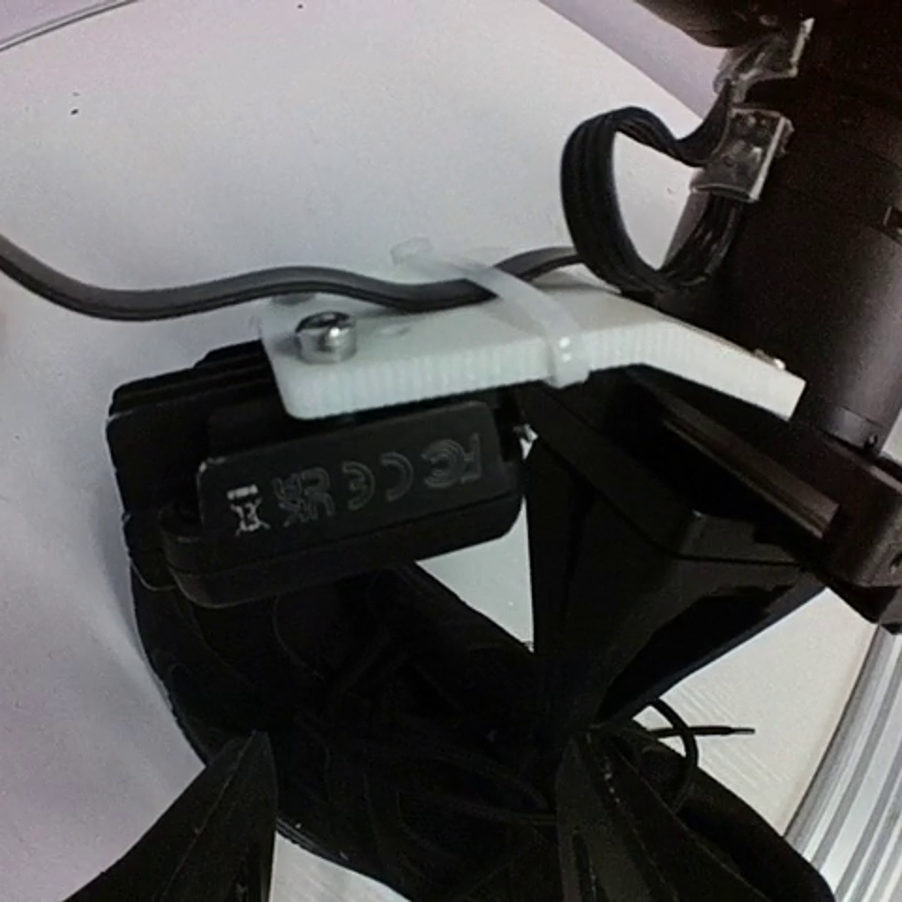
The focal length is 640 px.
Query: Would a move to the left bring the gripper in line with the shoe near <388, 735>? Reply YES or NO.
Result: YES
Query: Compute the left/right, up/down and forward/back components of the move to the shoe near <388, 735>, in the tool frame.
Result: 1.1cm to the left; 5.7cm down; 5.1cm forward
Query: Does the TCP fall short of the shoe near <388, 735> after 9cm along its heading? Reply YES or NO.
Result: NO
